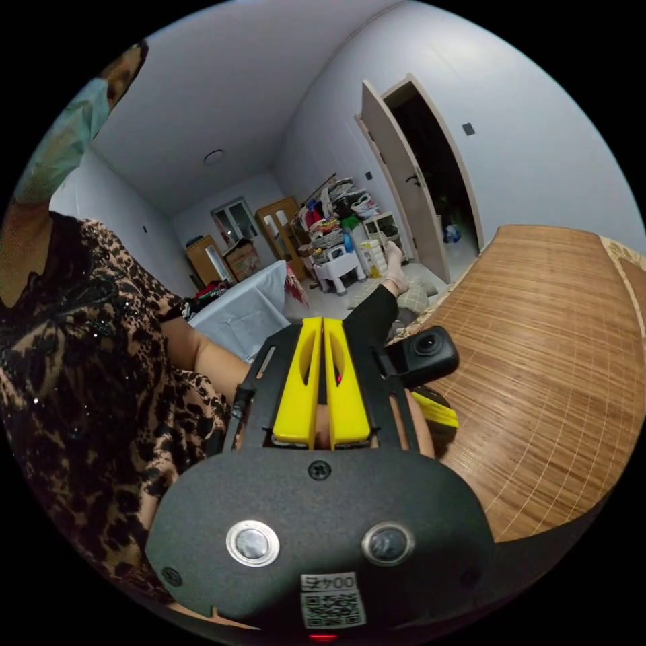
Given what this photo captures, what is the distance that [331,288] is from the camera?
124.52 inches

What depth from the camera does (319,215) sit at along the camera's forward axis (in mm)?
2893

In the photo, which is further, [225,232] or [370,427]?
[225,232]

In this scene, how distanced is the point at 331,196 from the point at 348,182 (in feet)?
1.186

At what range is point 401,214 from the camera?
7.526 ft

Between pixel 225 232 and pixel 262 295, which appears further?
pixel 225 232

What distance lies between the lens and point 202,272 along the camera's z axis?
11.784 ft

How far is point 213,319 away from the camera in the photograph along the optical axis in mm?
1066

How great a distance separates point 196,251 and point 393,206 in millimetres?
4054

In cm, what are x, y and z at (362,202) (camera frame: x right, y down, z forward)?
(57.5, -182.5, 236.0)

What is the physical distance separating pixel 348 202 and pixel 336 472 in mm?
3061

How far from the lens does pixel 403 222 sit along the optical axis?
2.351 metres

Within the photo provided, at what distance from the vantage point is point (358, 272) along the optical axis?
281.6 centimetres

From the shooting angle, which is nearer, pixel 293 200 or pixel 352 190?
pixel 352 190

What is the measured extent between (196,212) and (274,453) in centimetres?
558.6

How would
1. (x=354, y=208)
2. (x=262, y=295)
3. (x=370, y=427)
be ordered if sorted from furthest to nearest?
(x=354, y=208) → (x=262, y=295) → (x=370, y=427)

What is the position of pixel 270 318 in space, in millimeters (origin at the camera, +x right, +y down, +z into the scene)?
(-361, -62, 1254)

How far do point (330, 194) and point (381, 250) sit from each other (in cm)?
123.6

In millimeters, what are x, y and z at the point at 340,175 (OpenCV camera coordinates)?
(299, -2640, 2639)

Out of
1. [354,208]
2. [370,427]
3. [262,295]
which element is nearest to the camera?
[370,427]

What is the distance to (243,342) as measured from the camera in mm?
1192

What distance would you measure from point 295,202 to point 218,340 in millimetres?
4447

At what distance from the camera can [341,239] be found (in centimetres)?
262.8
